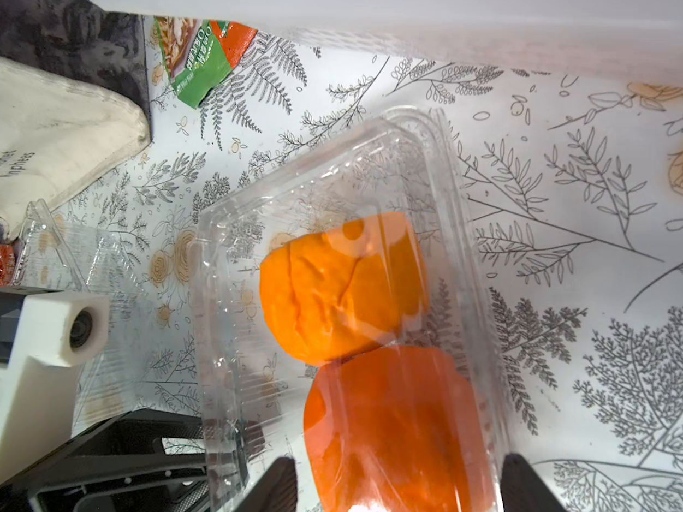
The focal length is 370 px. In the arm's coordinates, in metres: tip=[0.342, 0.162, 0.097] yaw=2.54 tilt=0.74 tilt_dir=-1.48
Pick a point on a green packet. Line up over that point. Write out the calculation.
Green packet: pixel (201, 47)
Spot straight below the gripper: (435, 444)
Error right in the picture ~ -0.211 m
Error up in the picture ~ 0.220 m
Picture right, in the arm's axes = (cos(yaw), sin(yaw)) = (cos(2.54), sin(2.54)) = (-0.824, 0.566)
Picture up, in the arm's axes = (-sin(yaw), cos(yaw)) = (-0.566, -0.824)
Move = error right * picture right + error up * picture up = -0.211 * (-0.824, 0.566) + 0.220 * (-0.566, -0.824) = (0.049, -0.301) m
Goal = tip + move = (0.342, 0.162) + (0.049, -0.301) = (0.391, -0.139) m
Length of the move = sqrt(0.049**2 + (-0.301)**2) = 0.305 m
Lined up before moving (within 0.02 m)? 0.305 >= 0.02, so no
